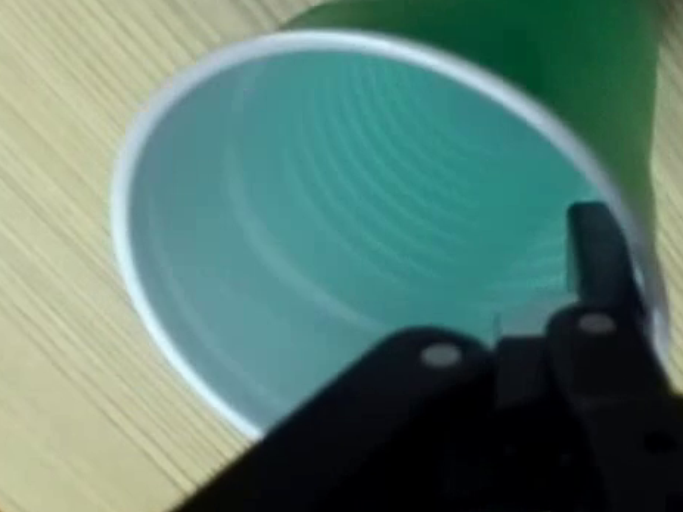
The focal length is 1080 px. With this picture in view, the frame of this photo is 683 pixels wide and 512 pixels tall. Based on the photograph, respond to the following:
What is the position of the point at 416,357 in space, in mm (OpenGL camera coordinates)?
(9, -11, -121)

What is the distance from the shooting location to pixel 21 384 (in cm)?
41.0

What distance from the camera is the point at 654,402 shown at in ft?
0.341

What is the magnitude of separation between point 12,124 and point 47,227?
0.036 metres

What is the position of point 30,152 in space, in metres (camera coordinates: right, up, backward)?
(-0.094, 0.032, -0.346)

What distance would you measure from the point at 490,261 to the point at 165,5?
138 mm

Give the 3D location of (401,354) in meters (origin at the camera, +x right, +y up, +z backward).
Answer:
(0.007, -0.011, -0.122)

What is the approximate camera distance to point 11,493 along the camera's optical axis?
450 millimetres

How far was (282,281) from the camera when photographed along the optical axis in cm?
18.8

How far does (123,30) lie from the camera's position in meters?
0.307

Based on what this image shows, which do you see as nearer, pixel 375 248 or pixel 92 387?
pixel 375 248

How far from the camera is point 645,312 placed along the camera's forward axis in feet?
0.465

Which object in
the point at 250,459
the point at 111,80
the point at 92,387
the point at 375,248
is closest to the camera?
the point at 250,459

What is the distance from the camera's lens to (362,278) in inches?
7.70

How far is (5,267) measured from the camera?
0.379 m

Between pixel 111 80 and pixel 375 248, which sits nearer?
pixel 375 248

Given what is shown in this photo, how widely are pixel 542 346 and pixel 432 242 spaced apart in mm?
75

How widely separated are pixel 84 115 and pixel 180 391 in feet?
0.337

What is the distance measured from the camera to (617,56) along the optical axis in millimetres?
177

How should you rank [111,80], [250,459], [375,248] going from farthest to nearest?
[111,80]
[375,248]
[250,459]

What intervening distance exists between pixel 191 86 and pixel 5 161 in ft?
0.715

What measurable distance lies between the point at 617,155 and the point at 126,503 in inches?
12.52
